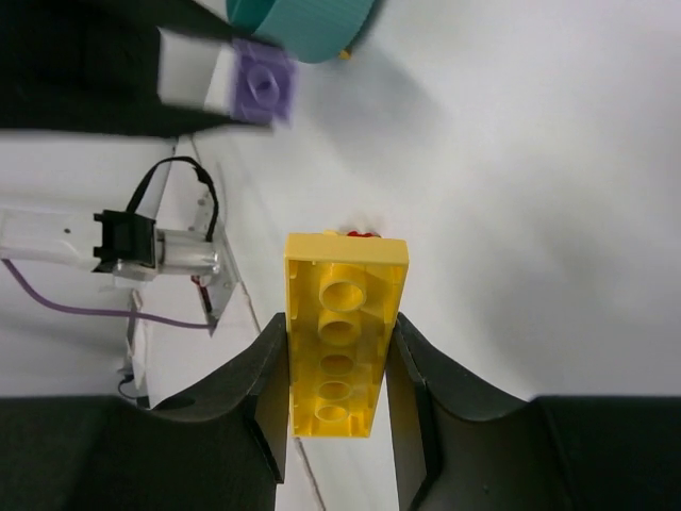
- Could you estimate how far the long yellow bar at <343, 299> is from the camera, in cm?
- 11.4 cm.
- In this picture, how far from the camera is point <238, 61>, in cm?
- 19.9 cm.
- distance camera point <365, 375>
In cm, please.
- 13.6 cm.
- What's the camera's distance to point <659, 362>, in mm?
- 193 mm.
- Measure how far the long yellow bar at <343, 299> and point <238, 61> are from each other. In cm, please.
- 14.5 cm.
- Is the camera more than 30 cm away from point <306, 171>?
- Yep.
